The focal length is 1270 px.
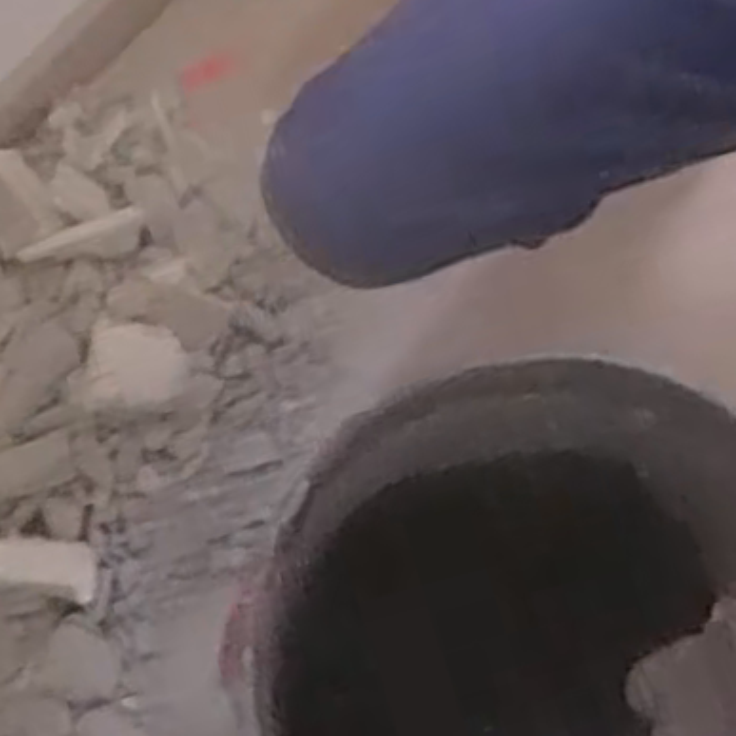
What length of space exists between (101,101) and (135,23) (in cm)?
7.6

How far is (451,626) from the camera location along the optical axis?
75.9 cm

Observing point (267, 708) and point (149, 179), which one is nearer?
point (267, 708)

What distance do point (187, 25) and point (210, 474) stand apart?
0.401m

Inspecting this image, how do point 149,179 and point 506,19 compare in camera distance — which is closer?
point 506,19

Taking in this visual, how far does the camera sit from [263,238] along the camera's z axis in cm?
104.9

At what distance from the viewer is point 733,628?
39.7 centimetres

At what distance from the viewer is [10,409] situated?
3.077 ft

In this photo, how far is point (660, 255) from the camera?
1064mm

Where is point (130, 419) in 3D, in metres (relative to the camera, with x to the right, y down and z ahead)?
(-0.178, 0.039, 0.950)

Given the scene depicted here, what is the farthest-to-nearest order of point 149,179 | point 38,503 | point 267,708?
point 149,179 → point 38,503 → point 267,708

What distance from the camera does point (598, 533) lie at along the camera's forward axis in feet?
2.545

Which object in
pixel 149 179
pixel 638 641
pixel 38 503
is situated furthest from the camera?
pixel 149 179

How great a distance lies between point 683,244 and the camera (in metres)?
1.064

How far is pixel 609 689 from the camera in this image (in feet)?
2.420

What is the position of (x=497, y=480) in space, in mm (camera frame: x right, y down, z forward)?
(80, 69, 786)

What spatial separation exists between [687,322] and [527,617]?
39.5 cm

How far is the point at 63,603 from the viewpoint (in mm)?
925

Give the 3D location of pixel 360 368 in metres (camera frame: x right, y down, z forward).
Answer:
(-0.006, 0.000, 1.020)

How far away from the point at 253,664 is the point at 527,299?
1.757 ft

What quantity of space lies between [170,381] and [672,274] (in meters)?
0.426

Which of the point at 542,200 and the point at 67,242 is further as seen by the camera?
the point at 67,242

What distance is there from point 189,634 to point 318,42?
52.2 centimetres
